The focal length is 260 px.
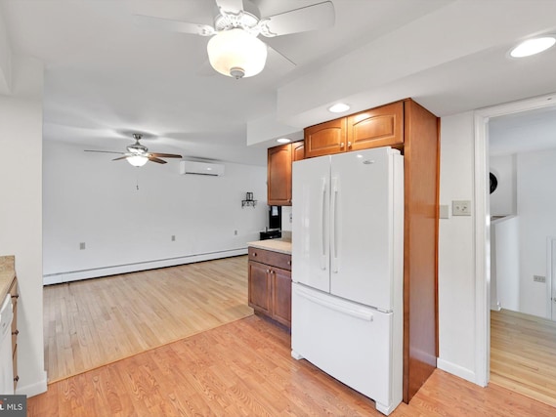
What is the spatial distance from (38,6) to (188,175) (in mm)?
4531

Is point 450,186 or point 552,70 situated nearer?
point 552,70

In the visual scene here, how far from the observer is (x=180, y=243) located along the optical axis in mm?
5708

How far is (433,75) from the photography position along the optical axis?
1471 mm

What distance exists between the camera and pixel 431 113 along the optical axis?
2.05m

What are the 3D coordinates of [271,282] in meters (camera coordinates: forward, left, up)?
(2.89, 0.08, -0.83)

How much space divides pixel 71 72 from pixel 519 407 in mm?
4047

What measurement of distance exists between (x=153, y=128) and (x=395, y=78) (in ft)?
10.2

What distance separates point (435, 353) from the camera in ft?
7.12

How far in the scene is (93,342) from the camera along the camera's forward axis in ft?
8.30

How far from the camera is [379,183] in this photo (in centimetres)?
170

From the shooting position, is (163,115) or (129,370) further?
(163,115)

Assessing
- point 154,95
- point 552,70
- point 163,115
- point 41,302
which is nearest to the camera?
point 552,70

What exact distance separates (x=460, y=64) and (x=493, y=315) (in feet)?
10.7

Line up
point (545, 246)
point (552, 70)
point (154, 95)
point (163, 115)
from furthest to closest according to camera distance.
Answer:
point (545, 246), point (163, 115), point (154, 95), point (552, 70)

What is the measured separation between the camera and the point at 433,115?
2.09 metres

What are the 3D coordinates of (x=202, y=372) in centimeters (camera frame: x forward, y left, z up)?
(210, 62, -134)

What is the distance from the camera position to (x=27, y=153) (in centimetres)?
178

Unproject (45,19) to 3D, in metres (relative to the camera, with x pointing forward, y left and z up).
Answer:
(1.41, 1.31, 1.07)

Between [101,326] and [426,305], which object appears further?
[101,326]

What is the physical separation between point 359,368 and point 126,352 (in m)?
2.08

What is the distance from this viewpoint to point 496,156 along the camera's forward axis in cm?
452

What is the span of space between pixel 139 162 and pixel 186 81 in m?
2.10
